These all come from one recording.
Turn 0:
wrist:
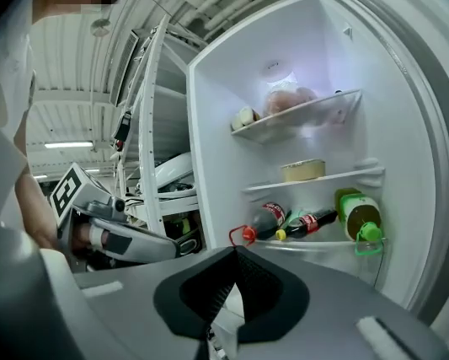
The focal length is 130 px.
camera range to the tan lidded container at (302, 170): 0.28 m
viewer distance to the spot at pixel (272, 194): 0.60 m
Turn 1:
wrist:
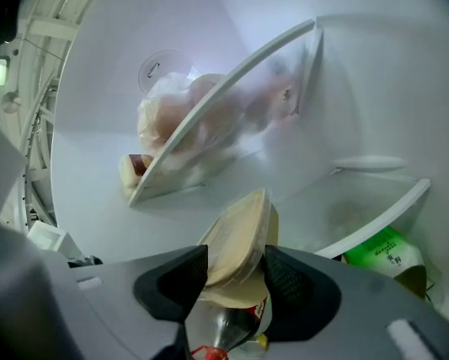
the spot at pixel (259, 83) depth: 0.14 m
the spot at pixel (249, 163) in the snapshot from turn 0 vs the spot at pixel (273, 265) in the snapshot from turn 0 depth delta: 0.42 m
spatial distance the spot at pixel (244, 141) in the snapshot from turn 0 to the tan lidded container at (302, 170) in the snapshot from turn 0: 0.27 m
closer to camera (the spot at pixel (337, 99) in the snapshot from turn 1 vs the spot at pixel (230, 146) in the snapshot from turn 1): the spot at pixel (337, 99) in the snapshot from turn 1
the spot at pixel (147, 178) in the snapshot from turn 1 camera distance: 0.19 m
